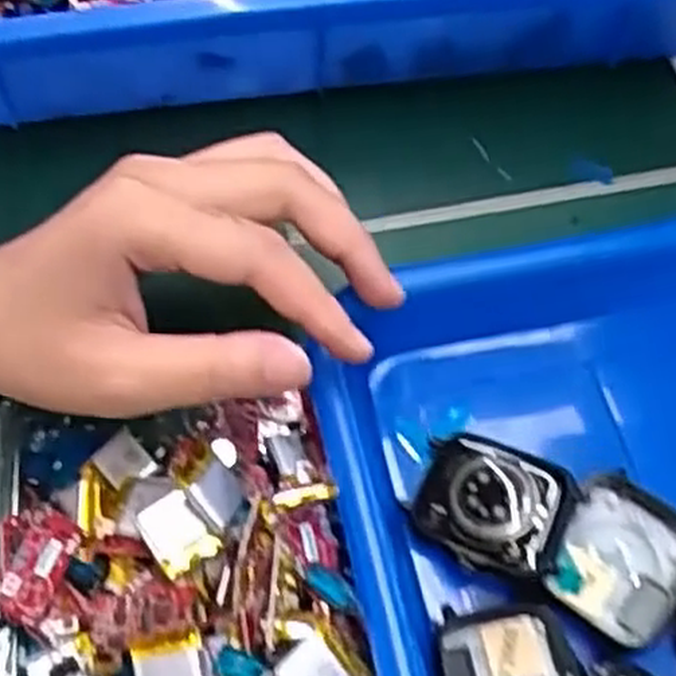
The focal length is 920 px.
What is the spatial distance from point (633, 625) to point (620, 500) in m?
0.03

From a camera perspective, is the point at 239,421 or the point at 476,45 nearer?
the point at 239,421

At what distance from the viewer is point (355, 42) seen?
33.7cm

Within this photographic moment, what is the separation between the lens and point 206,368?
24.9 cm

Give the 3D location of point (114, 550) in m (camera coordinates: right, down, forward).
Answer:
(-0.066, 0.062, 0.278)

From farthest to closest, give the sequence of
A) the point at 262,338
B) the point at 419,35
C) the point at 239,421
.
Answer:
the point at 419,35
the point at 239,421
the point at 262,338

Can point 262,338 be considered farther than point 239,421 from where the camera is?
No

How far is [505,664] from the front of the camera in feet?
0.87

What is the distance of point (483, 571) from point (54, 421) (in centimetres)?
14.2

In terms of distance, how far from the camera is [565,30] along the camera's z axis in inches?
13.91

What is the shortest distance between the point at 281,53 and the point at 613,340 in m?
0.16

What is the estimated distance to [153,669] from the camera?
0.817 ft

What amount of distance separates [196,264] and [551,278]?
118 mm

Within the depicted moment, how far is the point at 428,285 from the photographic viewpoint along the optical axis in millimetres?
293

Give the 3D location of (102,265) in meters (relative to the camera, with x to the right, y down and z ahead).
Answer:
(-0.065, -0.020, 0.251)

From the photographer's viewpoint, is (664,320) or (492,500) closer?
(492,500)

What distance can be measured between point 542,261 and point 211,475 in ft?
0.40

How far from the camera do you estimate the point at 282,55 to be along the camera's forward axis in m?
0.34

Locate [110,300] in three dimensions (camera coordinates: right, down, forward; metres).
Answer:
(-0.064, -0.011, 0.255)

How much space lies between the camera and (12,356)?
0.26 meters

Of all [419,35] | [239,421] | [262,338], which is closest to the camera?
[262,338]

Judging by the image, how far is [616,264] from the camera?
0.30 m

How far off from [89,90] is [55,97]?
0.01m
